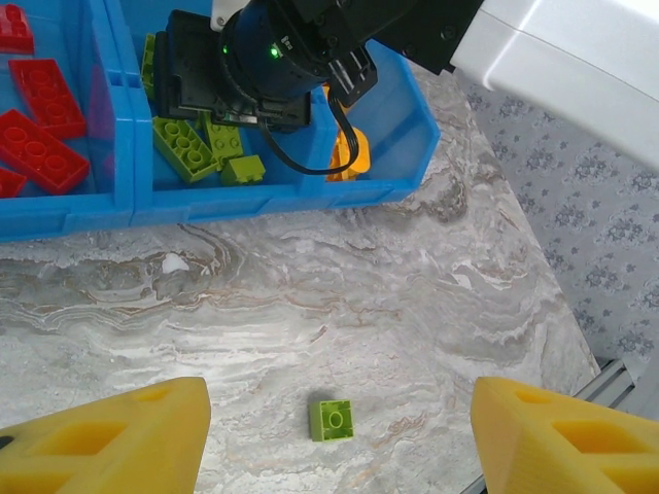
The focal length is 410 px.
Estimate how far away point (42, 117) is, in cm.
31.5
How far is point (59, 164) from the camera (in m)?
0.305
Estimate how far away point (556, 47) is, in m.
0.152
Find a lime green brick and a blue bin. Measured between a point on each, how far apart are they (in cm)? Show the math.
Lime green brick: pixel (181, 146), depth ≈ 37.1 cm
Blue bin: pixel (72, 30), depth ≈ 32.8 cm
Difference across the image ≈ 11.3 cm
Depth difference = 37.1 - 32.8 = 4.3 cm
Total distance = sqrt(difference across the image^2 + depth difference^2) = sqrt(11.3^2 + 4.3^2) = 12.1 cm
